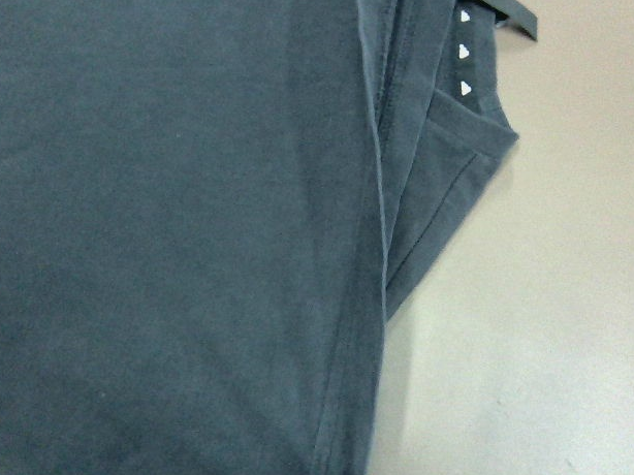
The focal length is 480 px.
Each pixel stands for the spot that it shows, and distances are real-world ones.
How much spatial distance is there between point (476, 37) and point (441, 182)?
0.081 metres

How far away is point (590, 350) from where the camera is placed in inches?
8.84

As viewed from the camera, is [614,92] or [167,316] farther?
[614,92]

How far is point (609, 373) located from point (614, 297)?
3.6 cm

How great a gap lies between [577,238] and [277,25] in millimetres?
182

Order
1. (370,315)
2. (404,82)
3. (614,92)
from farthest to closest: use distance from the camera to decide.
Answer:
(614,92) > (404,82) > (370,315)

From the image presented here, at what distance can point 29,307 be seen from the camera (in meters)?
0.212

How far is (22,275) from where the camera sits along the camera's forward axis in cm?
21.5

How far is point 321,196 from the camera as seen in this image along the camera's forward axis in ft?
0.715

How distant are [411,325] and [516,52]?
0.160m

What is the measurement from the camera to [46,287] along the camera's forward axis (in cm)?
21.5

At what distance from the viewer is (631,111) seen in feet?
0.857

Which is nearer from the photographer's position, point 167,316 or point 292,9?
point 167,316

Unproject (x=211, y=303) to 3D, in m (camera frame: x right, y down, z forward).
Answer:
(-0.047, 0.029, 0.214)

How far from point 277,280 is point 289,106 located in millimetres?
83

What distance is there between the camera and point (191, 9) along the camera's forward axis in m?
0.229

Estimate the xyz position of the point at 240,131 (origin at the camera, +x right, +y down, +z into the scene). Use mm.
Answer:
(-36, -50, 226)

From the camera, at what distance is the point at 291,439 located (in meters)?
0.197

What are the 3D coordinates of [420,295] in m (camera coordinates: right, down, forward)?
(0.047, 0.026, 0.216)

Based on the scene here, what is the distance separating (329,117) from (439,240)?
0.077 m

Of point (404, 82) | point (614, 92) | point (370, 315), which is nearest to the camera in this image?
point (370, 315)

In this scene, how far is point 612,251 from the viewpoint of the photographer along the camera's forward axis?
9.42 inches

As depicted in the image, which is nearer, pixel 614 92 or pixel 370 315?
pixel 370 315
